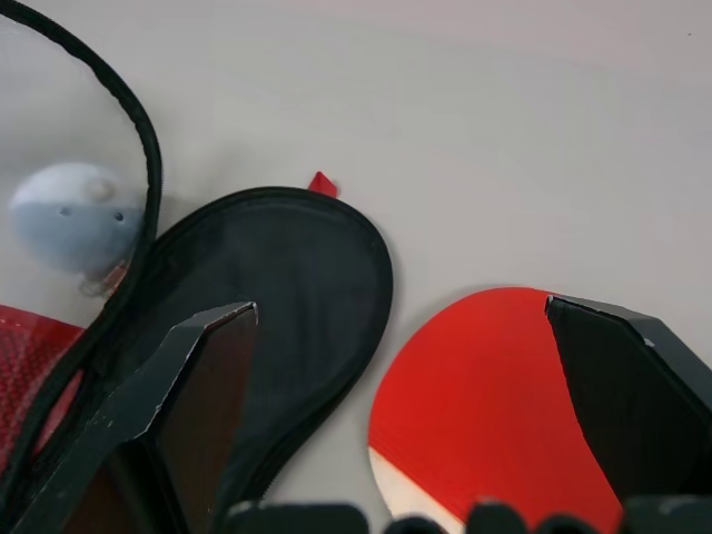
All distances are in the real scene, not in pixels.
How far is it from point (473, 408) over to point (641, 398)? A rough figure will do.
6 in
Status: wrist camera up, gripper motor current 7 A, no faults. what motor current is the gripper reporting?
The gripper motor current is 7 A.
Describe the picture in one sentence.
A gripper is over a pale surface holding a red table tennis paddle, a black paddle-shaped case and a small round white and blue item.
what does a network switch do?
It connects devices on a local network and forwards data to the right one.
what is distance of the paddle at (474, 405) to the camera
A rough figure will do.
9 in
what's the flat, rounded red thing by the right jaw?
a table tennis paddle
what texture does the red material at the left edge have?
a mesh pattern
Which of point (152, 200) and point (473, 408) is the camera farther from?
point (152, 200)
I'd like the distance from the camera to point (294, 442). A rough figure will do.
9 in
